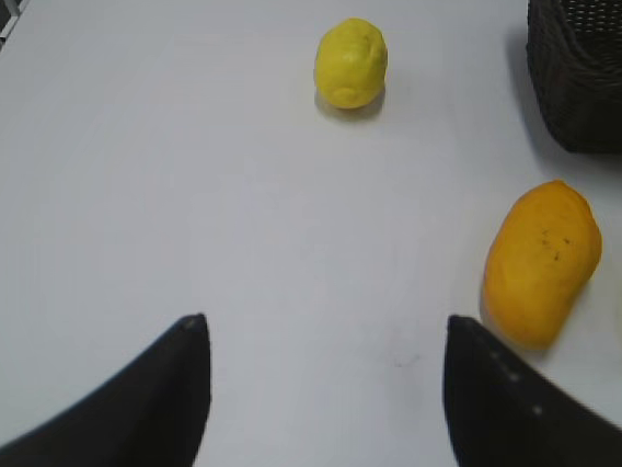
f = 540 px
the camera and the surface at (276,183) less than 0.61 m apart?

Yes.

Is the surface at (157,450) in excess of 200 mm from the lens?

No.

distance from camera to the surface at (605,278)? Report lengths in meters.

0.340 m.

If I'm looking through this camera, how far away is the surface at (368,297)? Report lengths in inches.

13.2 in.

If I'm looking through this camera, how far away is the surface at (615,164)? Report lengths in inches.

15.2 in.

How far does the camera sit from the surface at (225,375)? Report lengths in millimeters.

311 mm.

